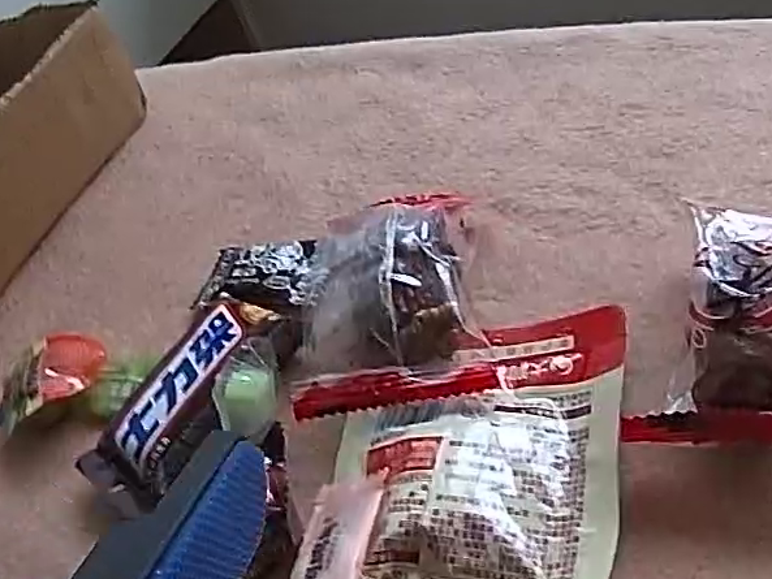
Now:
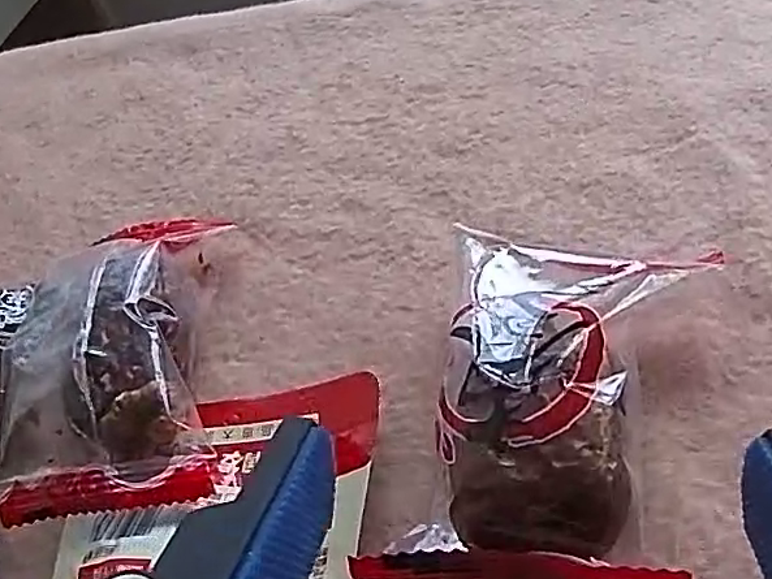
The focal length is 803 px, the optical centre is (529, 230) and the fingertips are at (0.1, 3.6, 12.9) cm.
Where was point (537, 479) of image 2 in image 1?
[765, 356]
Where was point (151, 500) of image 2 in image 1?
[440, 393]
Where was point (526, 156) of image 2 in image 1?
[720, 160]
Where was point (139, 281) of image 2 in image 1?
[427, 231]
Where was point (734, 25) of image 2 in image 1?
out of view
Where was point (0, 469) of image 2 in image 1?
[299, 372]
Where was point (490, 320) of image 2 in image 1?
[722, 256]
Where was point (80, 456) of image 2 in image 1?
[377, 360]
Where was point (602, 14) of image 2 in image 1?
[770, 56]
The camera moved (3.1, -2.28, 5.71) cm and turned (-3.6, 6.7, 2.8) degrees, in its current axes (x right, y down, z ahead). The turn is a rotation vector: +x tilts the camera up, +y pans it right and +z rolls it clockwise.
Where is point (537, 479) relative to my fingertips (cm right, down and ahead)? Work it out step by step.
Match in image 1: (765, 356)
Lens distortion: small
Without the rotation = (765, 356) rotated by (3.6, -6.7, -2.8) degrees = (669, 293)
Disparity in y = 293 - 479 = -186 px
Pixels from centre = 293 - 230 = 63 px
Depth = (focal length · move down - pixels from centre · move ahead) / disparity = (803 · (-2.28) - 63 · 5.71) / (-186) = (-1830.84 - 359.73) / (-186) = -2190.57 / (-186) = 11.8 cm
Right of the camera = (x - centre x) · depth / focal length = (537 - 529) · 11.8 / 803 = 0.1 cm
Down from the camera = (y - centre y) · depth / focal length = (479 - 230) · 11.8 / 803 = 3.7 cm
Offset = (right, down, depth) - fingertips = (0.1, 3.7, 11.8) - (0.1, 3.6, 12.9) = (0.0, 0.1, -1.1) cm
Between the fingers? yes
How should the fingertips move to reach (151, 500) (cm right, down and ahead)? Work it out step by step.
Match in image 1: (440, 393)
Lens distortion: too large to triangulate
Depth by eye ≈ 13.8 cm
Right of the camera ≈ -7.4 cm
Down from the camera ≈ 5.3 cm
Offset = (right, down, depth) - fingertips = (-7.4, 5.3, 13.8) - (0.1, 3.6, 12.9) = (-7.5, 1.7, 0.9) cm
Between the fingers? no
